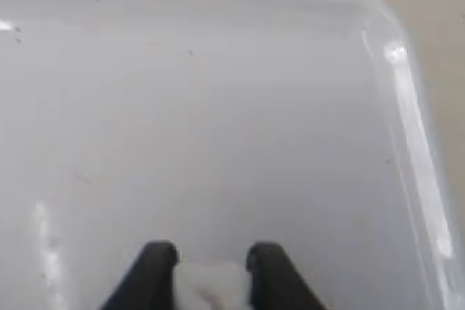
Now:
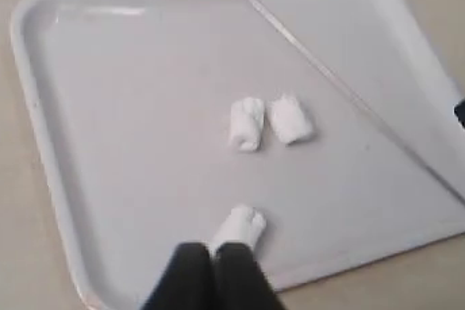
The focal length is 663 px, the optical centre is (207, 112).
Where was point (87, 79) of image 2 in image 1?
out of view
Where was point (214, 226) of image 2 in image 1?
out of view
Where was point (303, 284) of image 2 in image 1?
out of view
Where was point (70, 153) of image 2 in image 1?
out of view
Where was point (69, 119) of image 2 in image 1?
out of view
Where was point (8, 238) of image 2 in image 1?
out of view
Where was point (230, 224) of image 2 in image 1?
out of view
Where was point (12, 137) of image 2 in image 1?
out of view
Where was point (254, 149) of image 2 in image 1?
out of view
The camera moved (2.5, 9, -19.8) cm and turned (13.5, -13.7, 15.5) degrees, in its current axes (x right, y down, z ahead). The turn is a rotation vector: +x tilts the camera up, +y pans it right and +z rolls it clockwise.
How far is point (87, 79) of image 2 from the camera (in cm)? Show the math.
Same point in image 1: out of view, so can't triangulate
Estimated depth ≈ 36.0 cm
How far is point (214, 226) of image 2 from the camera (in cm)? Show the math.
Same point in image 1: out of view, so can't triangulate
Estimated depth ≈ 33.6 cm
